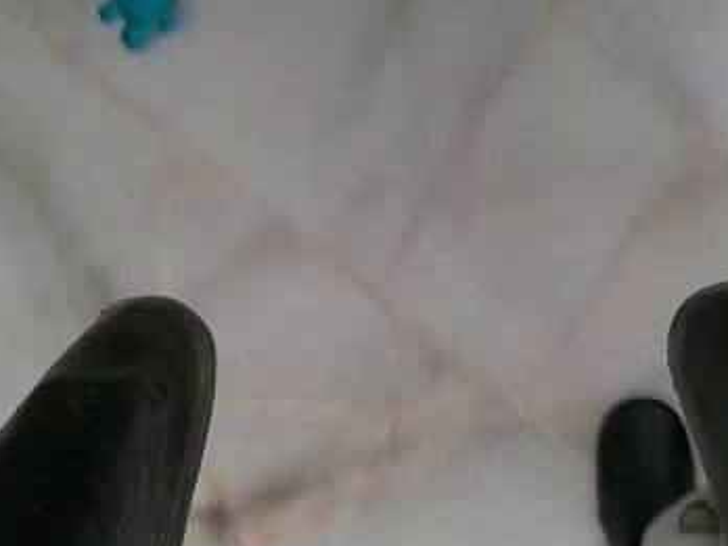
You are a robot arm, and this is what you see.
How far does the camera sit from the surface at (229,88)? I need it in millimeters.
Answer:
703 millimeters
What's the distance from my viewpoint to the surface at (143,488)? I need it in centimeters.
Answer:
7.2 centimeters
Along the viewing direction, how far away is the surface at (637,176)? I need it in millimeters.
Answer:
650 millimeters
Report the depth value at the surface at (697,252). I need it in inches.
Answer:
25.1 inches
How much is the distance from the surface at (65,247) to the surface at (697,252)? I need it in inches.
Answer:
20.0 inches
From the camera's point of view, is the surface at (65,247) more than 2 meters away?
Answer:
nope
